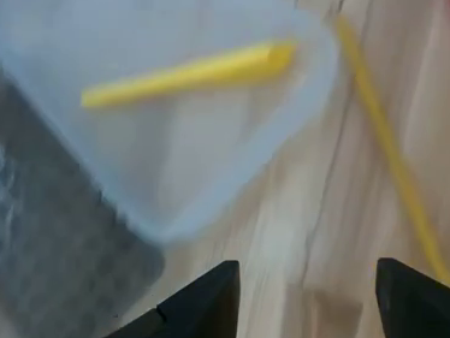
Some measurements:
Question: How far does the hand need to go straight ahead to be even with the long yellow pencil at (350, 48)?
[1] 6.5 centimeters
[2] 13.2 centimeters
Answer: 2

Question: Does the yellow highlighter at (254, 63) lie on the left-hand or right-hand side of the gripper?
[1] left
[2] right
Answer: 1

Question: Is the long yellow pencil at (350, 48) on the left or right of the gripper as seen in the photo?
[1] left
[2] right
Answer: 2

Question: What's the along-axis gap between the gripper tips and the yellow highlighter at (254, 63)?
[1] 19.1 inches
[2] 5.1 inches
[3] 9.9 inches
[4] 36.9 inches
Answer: 2

